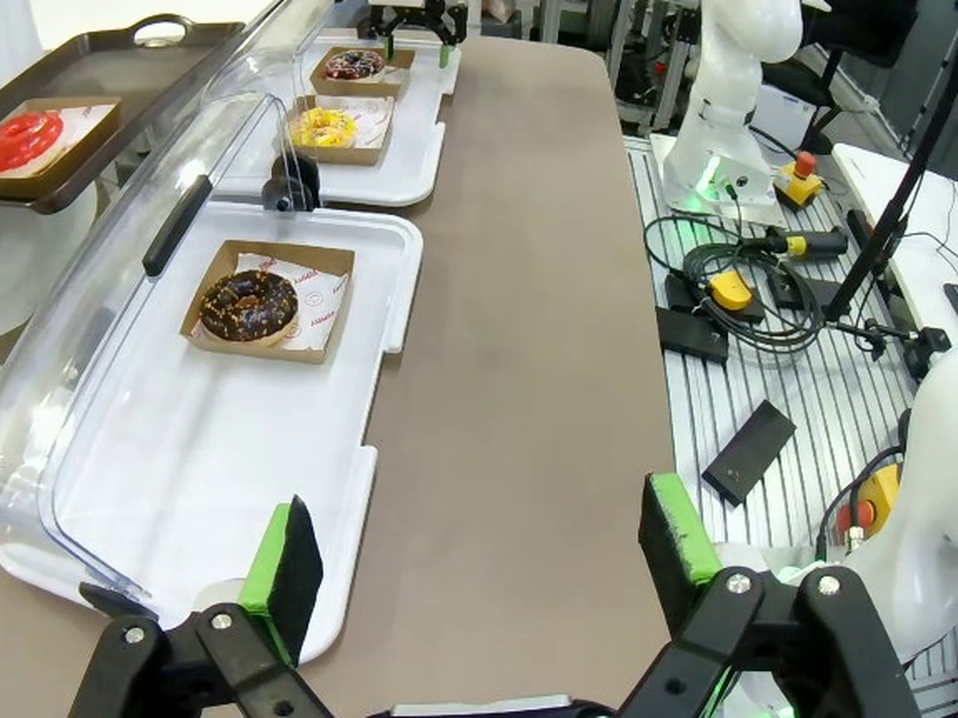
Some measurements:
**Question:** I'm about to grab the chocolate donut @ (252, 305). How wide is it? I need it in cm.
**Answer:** 9.1 centimeters.

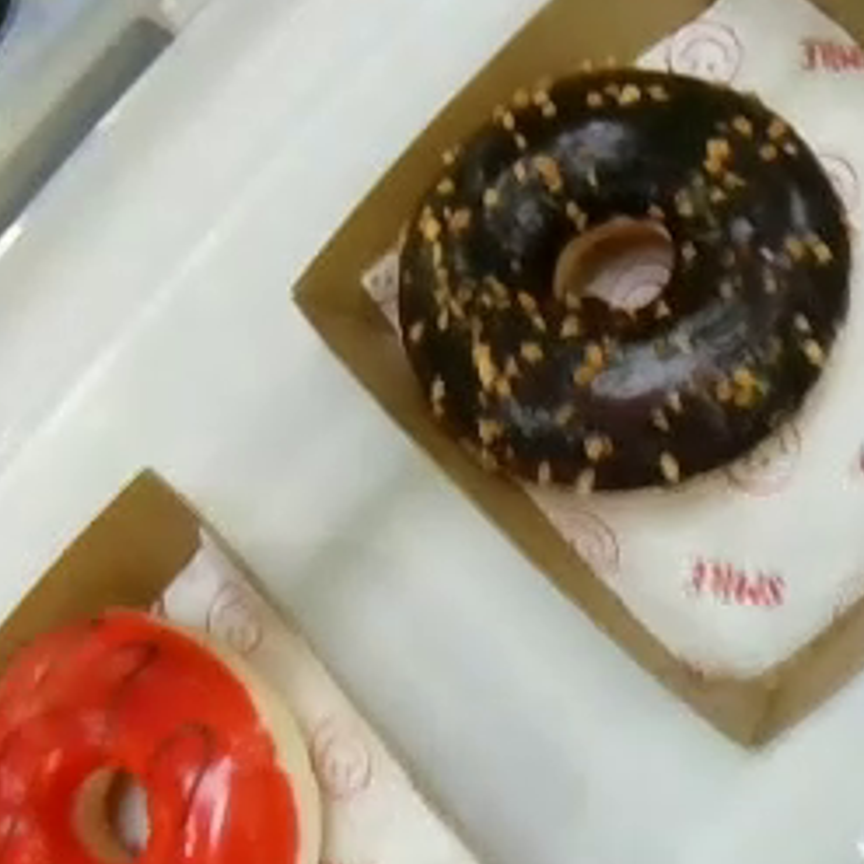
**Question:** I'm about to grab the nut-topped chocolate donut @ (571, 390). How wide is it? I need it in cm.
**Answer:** 8.9 centimeters.

